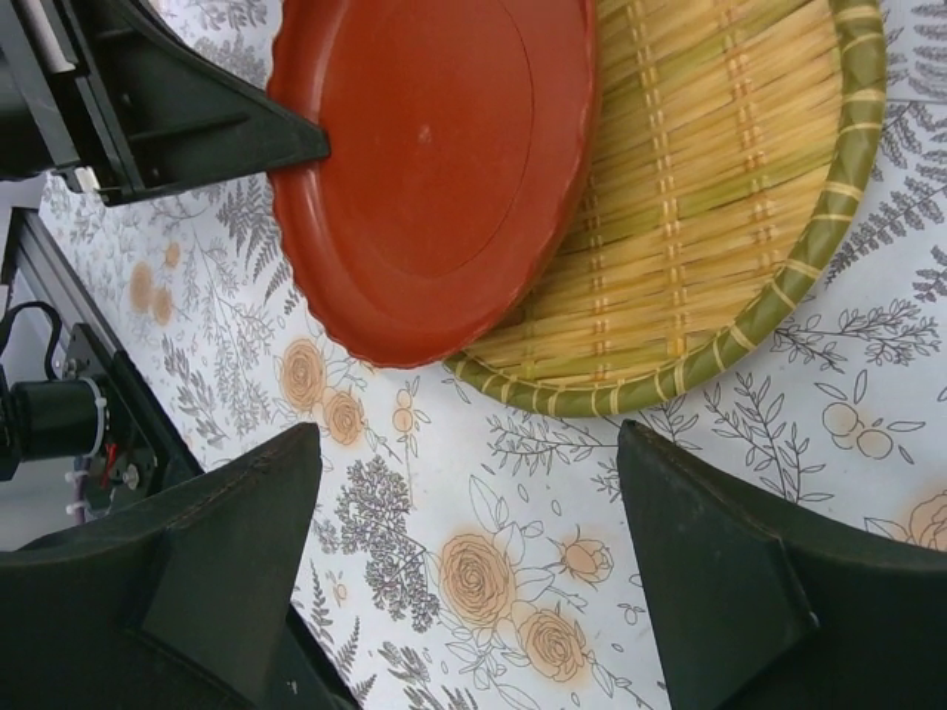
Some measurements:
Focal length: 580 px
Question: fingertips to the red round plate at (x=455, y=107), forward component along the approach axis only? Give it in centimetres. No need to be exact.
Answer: The approach depth from the fingertips to the red round plate at (x=455, y=107) is about 13 centimetres.

